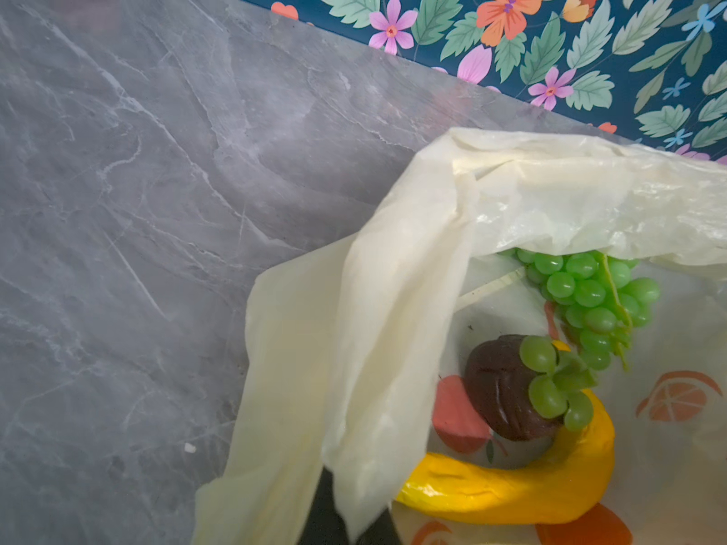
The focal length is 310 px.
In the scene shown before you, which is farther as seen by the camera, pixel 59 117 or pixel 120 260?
pixel 59 117

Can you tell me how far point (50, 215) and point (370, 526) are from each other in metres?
0.237

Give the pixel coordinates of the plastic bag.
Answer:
[404,330]

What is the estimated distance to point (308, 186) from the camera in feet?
0.808

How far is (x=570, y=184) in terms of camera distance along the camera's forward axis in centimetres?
17.6

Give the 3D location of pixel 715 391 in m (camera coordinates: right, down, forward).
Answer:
(0.226, 0.071, 0.204)

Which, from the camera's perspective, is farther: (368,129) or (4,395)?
(368,129)

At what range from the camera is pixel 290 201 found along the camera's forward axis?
235mm

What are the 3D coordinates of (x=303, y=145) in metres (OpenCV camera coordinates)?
(-0.053, -0.104, 0.265)

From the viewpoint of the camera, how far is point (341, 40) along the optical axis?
354mm

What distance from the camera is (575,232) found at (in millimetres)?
206

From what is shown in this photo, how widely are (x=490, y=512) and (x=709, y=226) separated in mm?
202

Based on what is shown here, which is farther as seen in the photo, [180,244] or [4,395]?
[180,244]

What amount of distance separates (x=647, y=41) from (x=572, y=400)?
471 mm

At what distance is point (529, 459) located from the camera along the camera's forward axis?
20.6 cm

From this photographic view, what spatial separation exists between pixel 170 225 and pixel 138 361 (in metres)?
0.084

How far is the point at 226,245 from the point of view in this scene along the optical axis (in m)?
0.204

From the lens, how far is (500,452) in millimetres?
202
